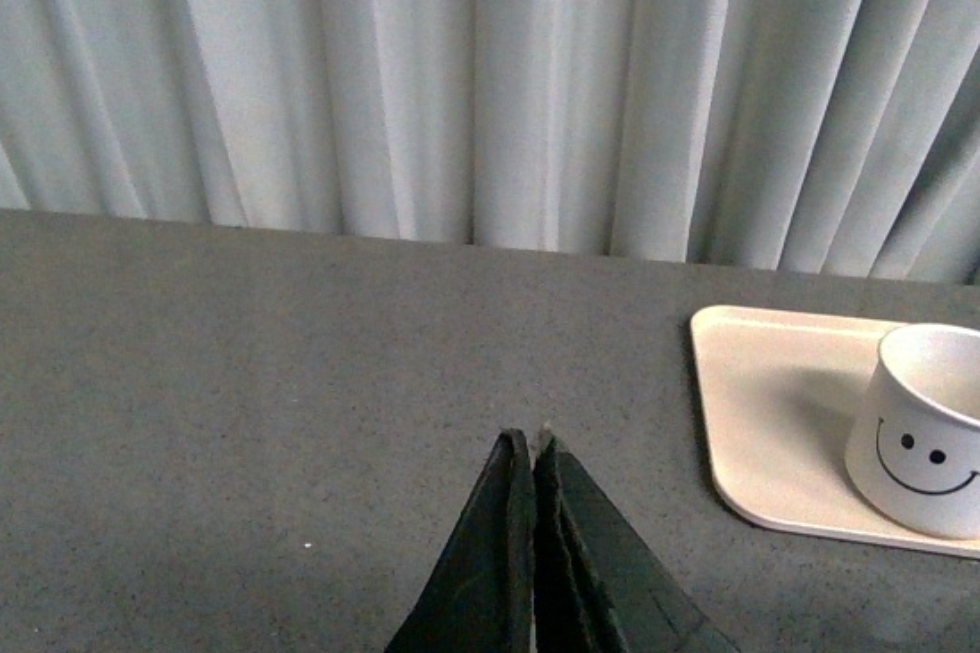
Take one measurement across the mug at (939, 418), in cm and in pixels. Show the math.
Real span ~ 11.4 cm
Opposite edges: (939, 325), (939, 536)
Span in pixels = 536 - 325 = 211 px
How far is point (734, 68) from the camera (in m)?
0.58
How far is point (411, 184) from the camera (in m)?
0.67
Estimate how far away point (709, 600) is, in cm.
35.2
